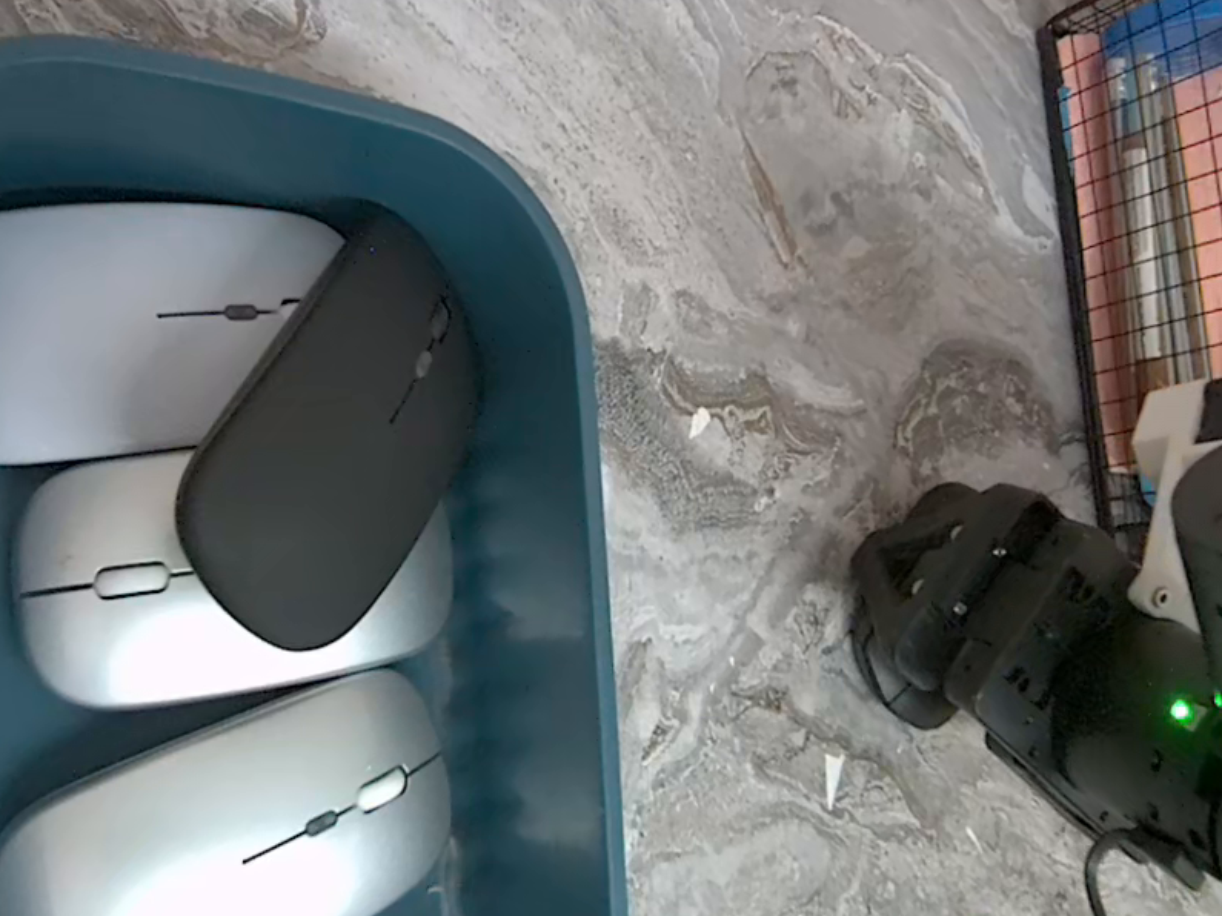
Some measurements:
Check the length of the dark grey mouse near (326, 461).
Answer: About 10 cm
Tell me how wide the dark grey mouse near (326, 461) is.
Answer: About 6 cm
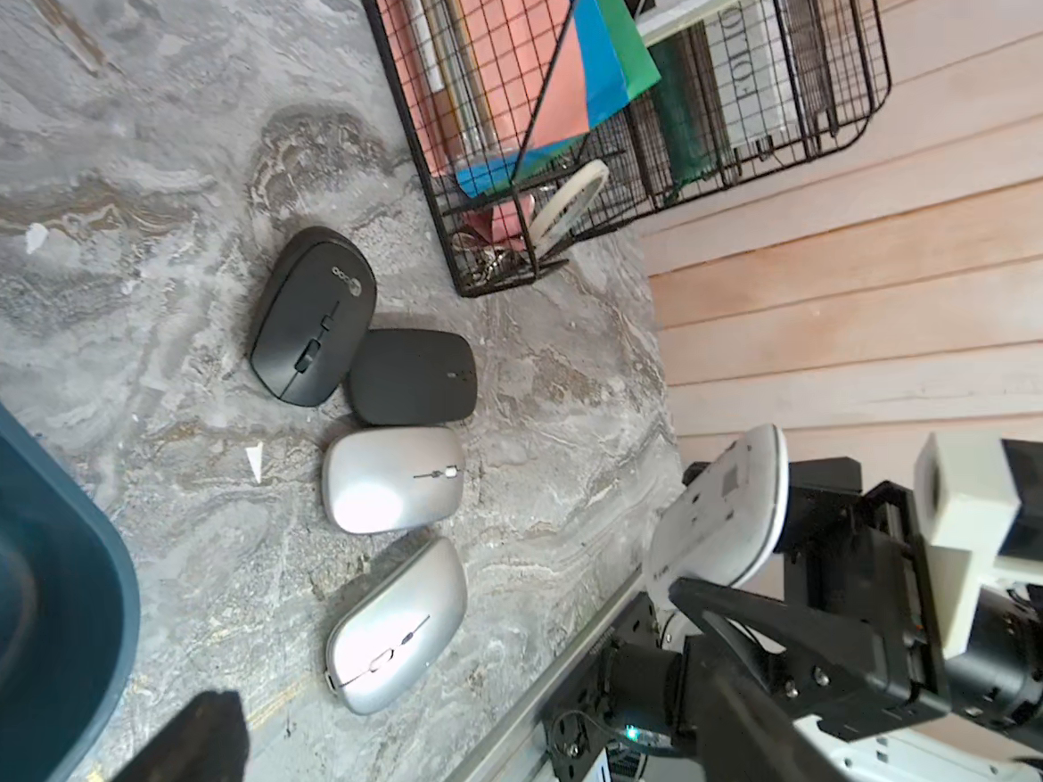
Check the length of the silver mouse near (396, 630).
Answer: About 10 cm
